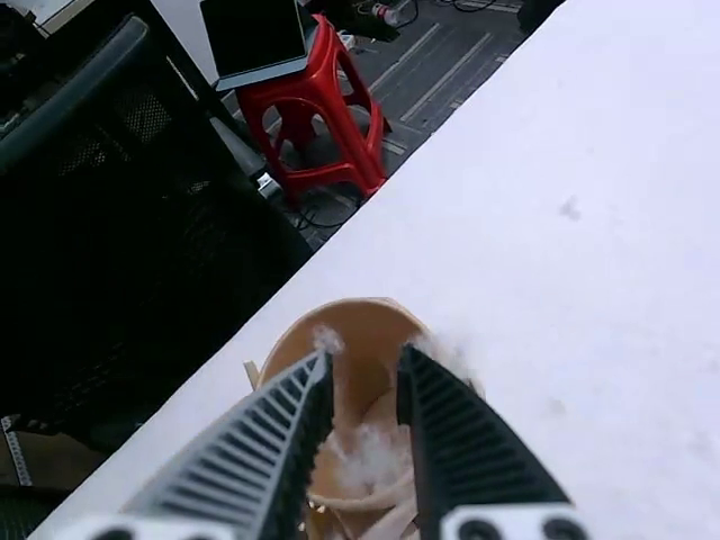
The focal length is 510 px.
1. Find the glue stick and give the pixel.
glue stick not found
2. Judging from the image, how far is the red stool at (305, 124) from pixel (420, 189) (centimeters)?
about 116.0 cm
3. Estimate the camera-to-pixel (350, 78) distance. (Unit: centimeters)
about 142.4 cm
